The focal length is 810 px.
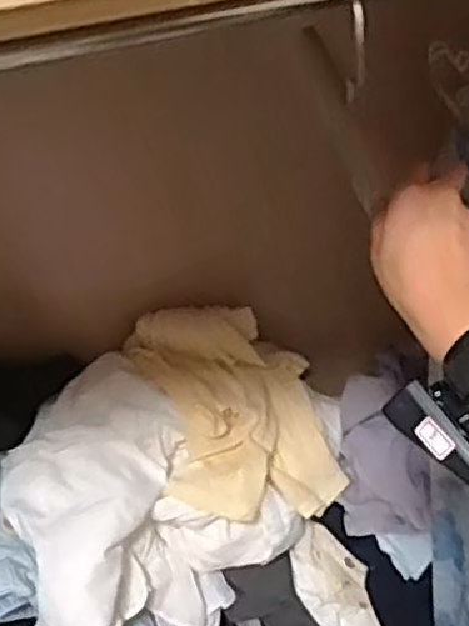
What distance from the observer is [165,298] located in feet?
3.407

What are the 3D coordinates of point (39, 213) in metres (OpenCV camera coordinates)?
(-0.223, -0.112, 0.977)

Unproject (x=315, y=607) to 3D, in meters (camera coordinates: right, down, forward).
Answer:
(0.098, 0.358, 0.942)

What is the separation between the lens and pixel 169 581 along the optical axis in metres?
0.910

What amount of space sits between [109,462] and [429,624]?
0.404 meters

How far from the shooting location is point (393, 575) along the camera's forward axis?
2.984 ft

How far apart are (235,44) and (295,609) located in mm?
648

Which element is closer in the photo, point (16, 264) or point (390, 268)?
point (390, 268)

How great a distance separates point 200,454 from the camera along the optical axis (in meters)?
0.927

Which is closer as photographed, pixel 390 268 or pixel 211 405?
pixel 390 268

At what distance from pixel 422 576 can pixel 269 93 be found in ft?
1.855

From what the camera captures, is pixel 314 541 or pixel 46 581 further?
pixel 314 541

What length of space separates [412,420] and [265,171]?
54.6cm

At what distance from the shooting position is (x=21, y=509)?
0.829 m

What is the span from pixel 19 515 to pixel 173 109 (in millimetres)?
471

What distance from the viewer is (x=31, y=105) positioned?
3.031 feet

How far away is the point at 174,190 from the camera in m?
0.985

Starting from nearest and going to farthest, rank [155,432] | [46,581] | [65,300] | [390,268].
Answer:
1. [390,268]
2. [46,581]
3. [155,432]
4. [65,300]

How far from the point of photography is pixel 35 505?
83.2cm

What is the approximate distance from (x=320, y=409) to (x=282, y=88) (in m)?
0.386

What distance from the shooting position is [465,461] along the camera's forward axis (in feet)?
1.465

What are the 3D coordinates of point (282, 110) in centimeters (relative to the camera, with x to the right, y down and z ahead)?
(5.4, -22.1, 92.2)

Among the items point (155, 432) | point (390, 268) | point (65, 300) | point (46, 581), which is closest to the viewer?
point (390, 268)
